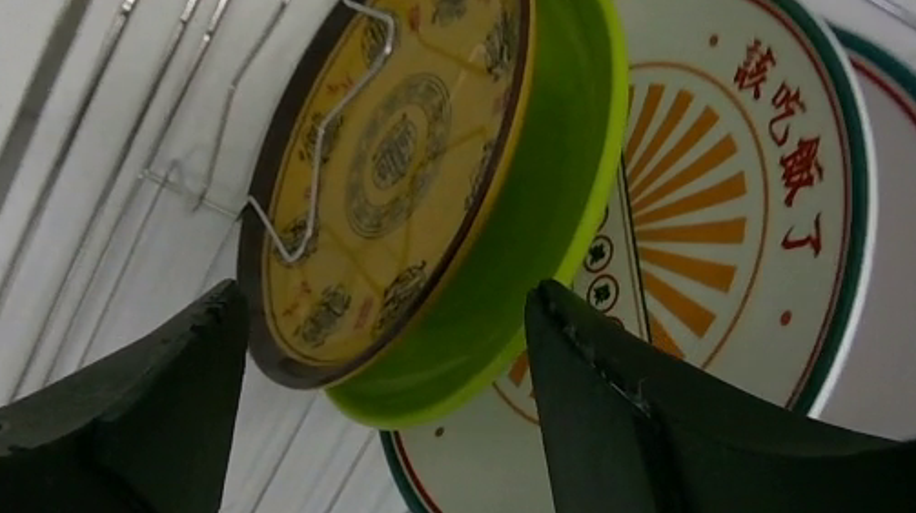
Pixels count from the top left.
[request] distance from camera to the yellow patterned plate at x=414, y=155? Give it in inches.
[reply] 8.2 in
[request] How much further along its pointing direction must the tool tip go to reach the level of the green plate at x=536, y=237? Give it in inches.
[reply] 0.7 in
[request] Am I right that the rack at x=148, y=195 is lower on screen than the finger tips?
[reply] No
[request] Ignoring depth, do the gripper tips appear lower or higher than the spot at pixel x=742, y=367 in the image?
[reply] Higher
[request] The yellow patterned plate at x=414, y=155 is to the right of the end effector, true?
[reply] Yes
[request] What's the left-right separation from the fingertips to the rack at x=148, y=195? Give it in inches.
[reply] 3.7 in left
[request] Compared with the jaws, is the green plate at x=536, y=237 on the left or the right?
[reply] Right
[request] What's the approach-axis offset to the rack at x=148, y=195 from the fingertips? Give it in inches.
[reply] 4.5 in
